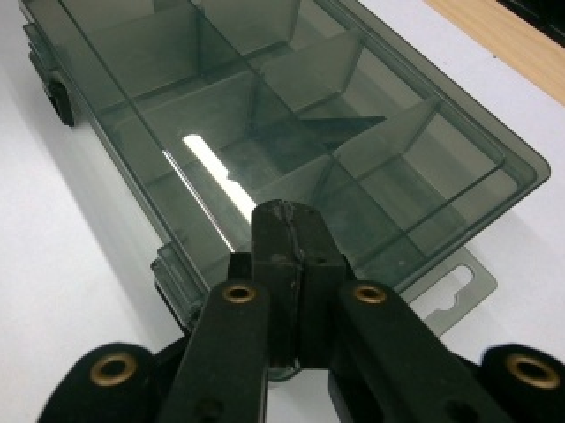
[request] Which lies at the greater depth: the box seen at (248, 97) or the spot at (412, 192)?
[reply] spot at (412, 192)
[request] For this image, determine the depth of the spot at (514, 76). In centimetres, please.
[reply] 25.3
[request] How far from the camera would you say the spot at (57, 81) is in centimetres?
[reply] 15.4
